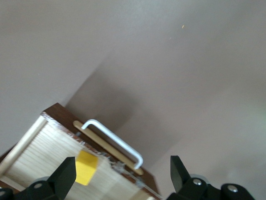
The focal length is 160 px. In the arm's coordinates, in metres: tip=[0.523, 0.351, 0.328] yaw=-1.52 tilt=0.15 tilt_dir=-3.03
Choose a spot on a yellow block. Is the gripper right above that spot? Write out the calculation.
Yellow block: pixel (86, 167)
Where the gripper would land: (128, 91)
Error right in the picture ≈ -0.093 m
Error up in the picture ≈ -0.130 m
Picture right, in the arm's axes = (cos(yaw), sin(yaw)) = (cos(-1.52), sin(-1.52)) = (0.051, -0.999)
Picture up, in the arm's axes = (-sin(yaw), cos(yaw)) = (0.999, 0.051)
Move = error right × picture right + error up × picture up = -0.093 × (0.051, -0.999) + (-0.130) × (0.999, 0.051) = (-0.135, 0.086) m
Target = tip + move = (0.523, 0.351) + (-0.135, 0.086) = (0.388, 0.437) m
Length of the move = √((-0.135)² + 0.086²) = 0.160 m
Lined up (within 0.02 m)? 0.160 ≥ 0.02, so no
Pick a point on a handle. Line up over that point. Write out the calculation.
Handle: pixel (115, 138)
Where the gripper would land: (128, 91)
Error right in the picture ≈ -0.027 m
Error up in the picture ≈ -0.077 m
Picture right, in the arm's axes = (cos(yaw), sin(yaw)) = (cos(-1.52), sin(-1.52)) = (0.051, -0.999)
Picture up, in the arm's axes = (-sin(yaw), cos(yaw)) = (0.999, 0.051)
Move = error right × picture right + error up × picture up = -0.027 × (0.051, -0.999) + (-0.077) × (0.999, 0.051) = (-0.078, 0.023) m
Target = tip + move = (0.523, 0.351) + (-0.078, 0.023) = (0.445, 0.374) m
Length of the move = √((-0.078)² + 0.023²) = 0.081 m
Lined up to begin with (within 0.02 m)? 0.081 ≥ 0.02, so no
